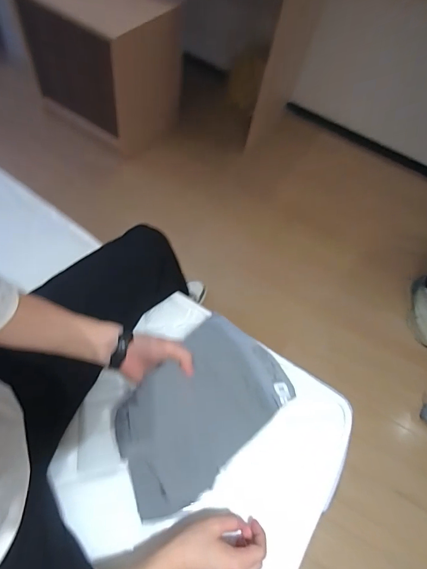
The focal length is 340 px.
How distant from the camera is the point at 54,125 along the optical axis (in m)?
1.535

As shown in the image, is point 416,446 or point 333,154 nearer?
point 416,446

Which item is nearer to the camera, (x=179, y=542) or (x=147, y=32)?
(x=179, y=542)

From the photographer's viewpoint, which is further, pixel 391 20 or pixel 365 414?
pixel 391 20

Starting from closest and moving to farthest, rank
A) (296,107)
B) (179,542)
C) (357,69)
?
(179,542)
(357,69)
(296,107)

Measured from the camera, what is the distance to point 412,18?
135.9cm

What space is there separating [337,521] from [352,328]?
1.951ft

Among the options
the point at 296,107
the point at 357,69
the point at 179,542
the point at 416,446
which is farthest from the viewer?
the point at 296,107

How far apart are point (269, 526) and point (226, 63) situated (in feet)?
6.068

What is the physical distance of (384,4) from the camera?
1.322 metres

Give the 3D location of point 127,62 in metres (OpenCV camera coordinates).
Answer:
(-0.336, -0.865, 1.318)

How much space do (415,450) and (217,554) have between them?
90.1 cm

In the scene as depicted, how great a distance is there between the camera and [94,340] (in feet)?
1.566

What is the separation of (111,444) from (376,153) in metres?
1.824

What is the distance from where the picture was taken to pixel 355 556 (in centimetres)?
90.9

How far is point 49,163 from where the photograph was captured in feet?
5.260

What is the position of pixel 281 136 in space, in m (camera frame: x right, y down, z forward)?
(0.331, -0.725, 1.671)

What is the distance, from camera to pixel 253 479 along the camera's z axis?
0.546 meters

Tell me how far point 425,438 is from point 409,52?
154.5 cm

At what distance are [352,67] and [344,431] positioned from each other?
5.280 feet

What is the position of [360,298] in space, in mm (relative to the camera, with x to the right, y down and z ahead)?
(557, 53, 1308)

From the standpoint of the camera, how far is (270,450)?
22.58 inches

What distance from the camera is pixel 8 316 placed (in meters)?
0.431
